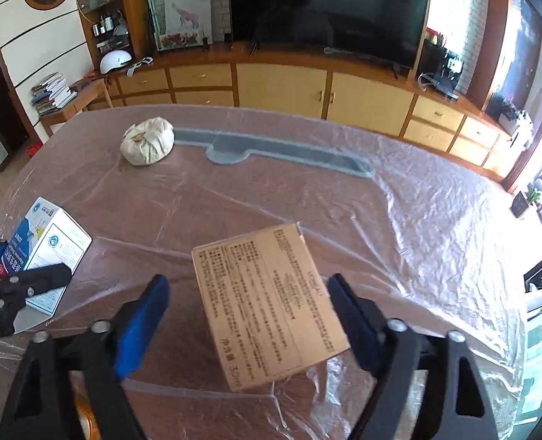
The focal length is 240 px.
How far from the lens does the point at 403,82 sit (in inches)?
44.18

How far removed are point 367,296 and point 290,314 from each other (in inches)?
3.25

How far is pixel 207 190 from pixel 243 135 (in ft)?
0.25

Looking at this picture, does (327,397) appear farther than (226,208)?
No

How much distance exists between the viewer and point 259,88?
4.305 ft

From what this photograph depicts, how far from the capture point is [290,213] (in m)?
0.17

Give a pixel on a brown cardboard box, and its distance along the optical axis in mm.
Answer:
(269,305), 77 mm

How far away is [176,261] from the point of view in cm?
14.4

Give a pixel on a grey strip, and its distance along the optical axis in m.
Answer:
[280,149], 0.210 m

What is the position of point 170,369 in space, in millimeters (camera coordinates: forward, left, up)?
(104, 55, -86)

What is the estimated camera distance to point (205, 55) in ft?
4.00

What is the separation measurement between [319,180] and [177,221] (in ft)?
0.38

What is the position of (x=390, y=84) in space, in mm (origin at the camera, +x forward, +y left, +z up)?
(1132, -754, 821)

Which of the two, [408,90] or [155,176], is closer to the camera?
[155,176]

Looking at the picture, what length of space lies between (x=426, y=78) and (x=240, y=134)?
1663 millimetres

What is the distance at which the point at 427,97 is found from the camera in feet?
3.67

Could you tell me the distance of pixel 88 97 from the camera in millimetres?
1125

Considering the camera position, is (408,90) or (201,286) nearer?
(201,286)

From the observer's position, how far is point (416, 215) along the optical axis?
6.82 inches
